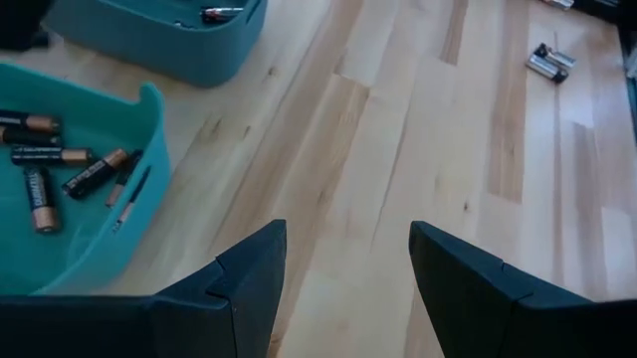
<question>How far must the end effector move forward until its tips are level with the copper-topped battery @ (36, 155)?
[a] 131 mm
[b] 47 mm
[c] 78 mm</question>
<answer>a</answer>
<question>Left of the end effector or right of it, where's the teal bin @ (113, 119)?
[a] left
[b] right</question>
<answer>a</answer>
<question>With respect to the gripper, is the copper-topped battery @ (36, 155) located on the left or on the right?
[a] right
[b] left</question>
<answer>b</answer>
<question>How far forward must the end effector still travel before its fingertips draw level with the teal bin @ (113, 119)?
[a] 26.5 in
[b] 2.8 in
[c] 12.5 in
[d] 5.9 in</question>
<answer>d</answer>
